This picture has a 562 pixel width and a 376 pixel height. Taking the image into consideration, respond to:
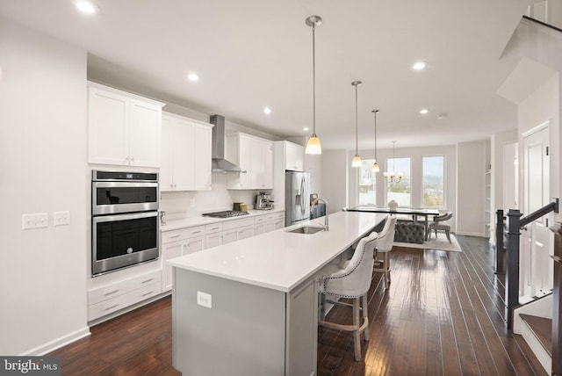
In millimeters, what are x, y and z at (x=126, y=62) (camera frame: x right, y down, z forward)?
(-1578, -1274, 2750)

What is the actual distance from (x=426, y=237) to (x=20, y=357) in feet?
23.5

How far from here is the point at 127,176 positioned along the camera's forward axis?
2891 mm

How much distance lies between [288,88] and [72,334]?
343 centimetres

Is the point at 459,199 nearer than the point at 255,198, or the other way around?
the point at 255,198

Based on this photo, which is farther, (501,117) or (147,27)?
(501,117)

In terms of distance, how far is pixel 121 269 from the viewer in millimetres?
2844

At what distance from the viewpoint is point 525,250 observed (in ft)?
10.5

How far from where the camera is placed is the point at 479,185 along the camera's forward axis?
24.8 feet

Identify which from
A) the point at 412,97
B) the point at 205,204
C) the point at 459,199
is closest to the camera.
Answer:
the point at 412,97

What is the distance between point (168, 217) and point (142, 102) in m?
1.70

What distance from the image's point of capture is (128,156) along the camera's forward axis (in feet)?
9.57

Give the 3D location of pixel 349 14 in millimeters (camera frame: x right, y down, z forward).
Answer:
(501, -1262, 1965)

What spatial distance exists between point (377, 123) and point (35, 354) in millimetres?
5746

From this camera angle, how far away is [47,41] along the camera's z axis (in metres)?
2.25

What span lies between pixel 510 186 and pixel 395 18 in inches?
238

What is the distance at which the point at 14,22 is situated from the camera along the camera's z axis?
2.06m

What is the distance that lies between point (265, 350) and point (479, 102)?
14.8ft

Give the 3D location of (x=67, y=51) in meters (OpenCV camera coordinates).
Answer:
(-1.87, -1.20, 2.37)

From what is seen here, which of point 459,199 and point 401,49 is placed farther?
point 459,199

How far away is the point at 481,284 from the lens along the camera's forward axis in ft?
12.6

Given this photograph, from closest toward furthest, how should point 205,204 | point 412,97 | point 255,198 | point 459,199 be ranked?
point 412,97
point 205,204
point 255,198
point 459,199

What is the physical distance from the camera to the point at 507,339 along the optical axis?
97.0 inches
